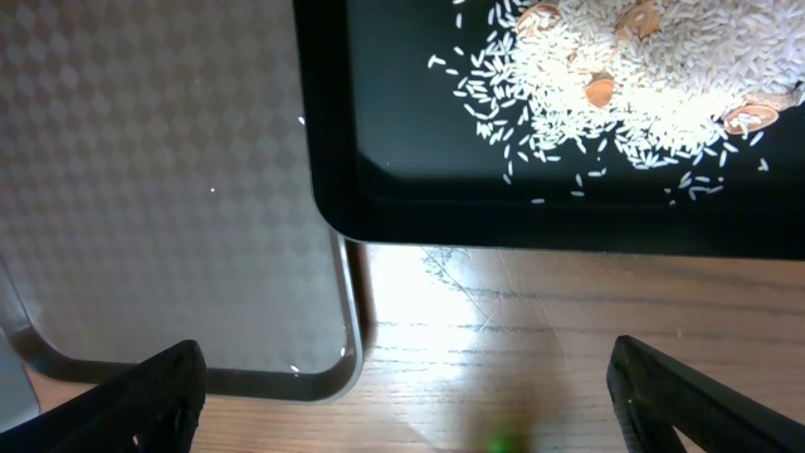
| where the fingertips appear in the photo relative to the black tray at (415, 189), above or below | below |
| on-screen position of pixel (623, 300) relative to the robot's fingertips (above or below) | above |
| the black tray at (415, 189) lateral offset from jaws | right by 8 mm |
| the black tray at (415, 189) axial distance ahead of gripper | 140 mm |
